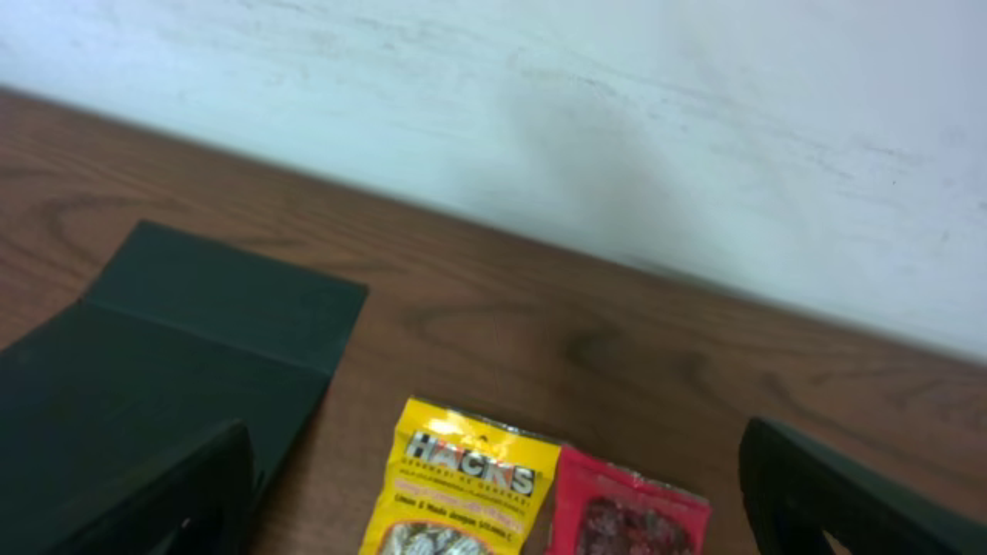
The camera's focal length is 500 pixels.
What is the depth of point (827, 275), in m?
0.44
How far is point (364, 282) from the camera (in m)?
0.41
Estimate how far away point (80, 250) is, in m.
0.39
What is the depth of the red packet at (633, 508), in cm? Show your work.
True span ≈ 10.7 cm
Endpoints: (555, 499), (708, 517)
Span in pixels = √((708 − 555)² + (517 − 499)²) = 154 px
Distance = focal length × true span / span in pixels = 500 × 10.7 / 154 = 34.7 cm
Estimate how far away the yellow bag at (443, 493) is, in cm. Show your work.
True span ≈ 10.0 cm
Endpoints: (386, 476), (534, 520)
Span in pixels = √((534 − 386)² + (520 − 476)²) = 154 px
Distance = focal length × true span / span in pixels = 500 × 10.0 / 154 = 32.5 cm
